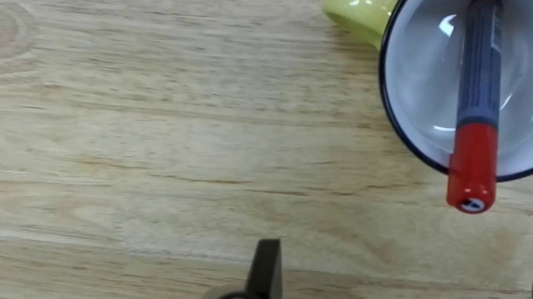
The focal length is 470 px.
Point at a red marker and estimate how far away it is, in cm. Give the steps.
Pixel: (473, 160)
Edge pixels: (458, 102), (499, 104)
Size in pixels = √((499 − 458)² + (104 − 102)²) = 41 px
True size ≈ 1.7 cm
Distance from the camera = focal length × true size ÷ size in pixels = 470 × 1.7 ÷ 41 = 19.5 cm
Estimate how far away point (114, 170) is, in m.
0.30
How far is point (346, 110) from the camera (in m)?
0.28
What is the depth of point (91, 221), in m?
0.31
